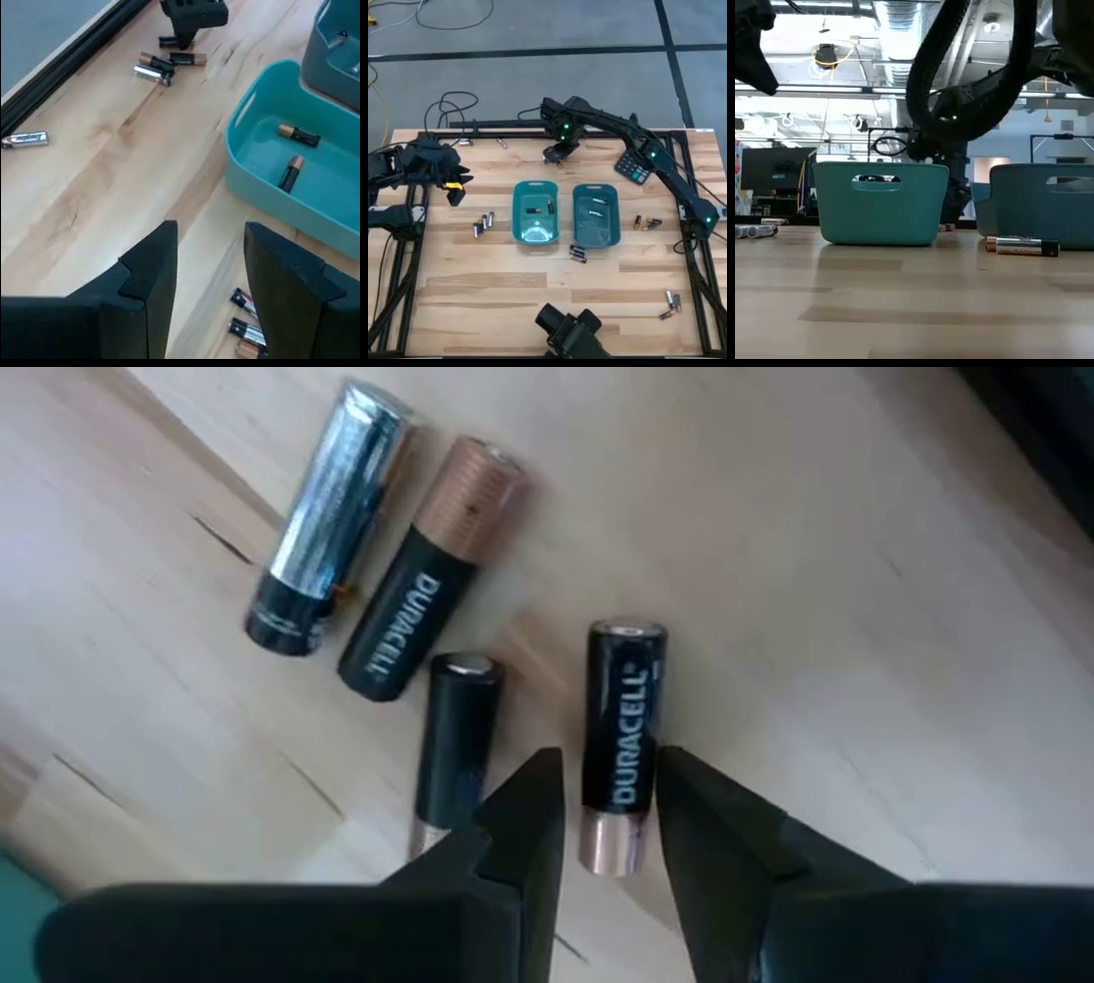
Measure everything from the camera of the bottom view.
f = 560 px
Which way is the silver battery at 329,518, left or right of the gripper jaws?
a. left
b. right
a. left
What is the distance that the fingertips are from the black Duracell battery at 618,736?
1.6cm
